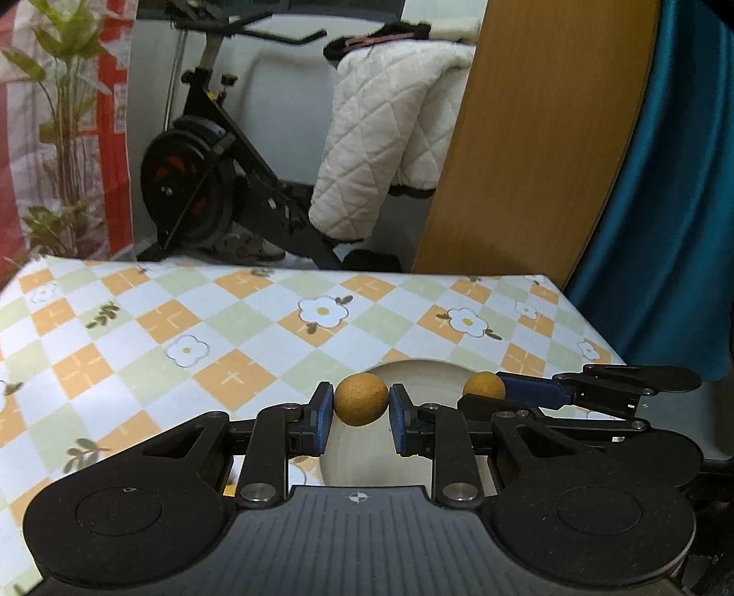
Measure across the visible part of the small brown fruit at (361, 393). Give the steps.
Physical size ~ 2.5 cm
Edge pixels: (361, 372), (361, 426)
Size in pixels = 426 - 372 = 54 px
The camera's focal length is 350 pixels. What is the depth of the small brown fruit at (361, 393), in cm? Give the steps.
Depth = focal length * physical size / size in pixels = 350 * 2.5 / 54 = 16.2 cm
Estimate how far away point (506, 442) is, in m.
0.08
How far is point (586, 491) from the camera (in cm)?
5.0
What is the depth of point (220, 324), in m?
0.34
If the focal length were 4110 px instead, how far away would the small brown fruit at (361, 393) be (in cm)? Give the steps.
Depth = focal length * physical size / size in pixels = 4110 * 2.5 / 54 = 190.3 cm
